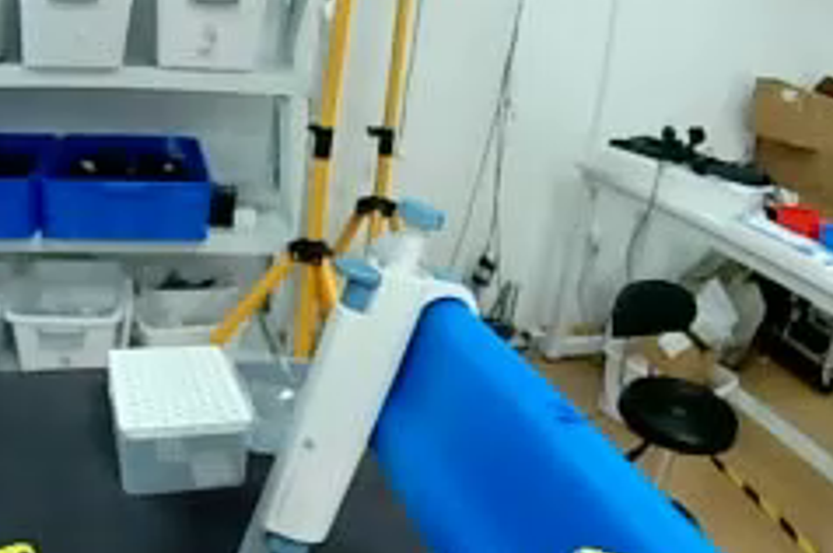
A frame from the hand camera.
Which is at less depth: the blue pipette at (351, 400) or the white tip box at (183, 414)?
The closer one is the blue pipette.

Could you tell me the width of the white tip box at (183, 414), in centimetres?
About 10.8 cm across.

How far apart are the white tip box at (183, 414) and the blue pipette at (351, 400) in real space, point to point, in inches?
My estimate is 12.0 in.

